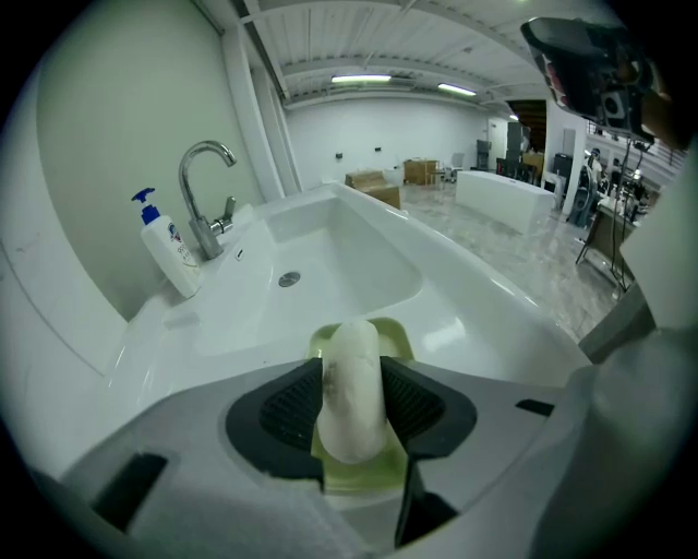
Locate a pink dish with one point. I'd need a view that shows the pink dish, and this one doesn't.
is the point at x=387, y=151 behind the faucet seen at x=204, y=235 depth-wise Yep
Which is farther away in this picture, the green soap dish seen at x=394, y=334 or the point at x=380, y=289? The point at x=380, y=289 lies farther out.
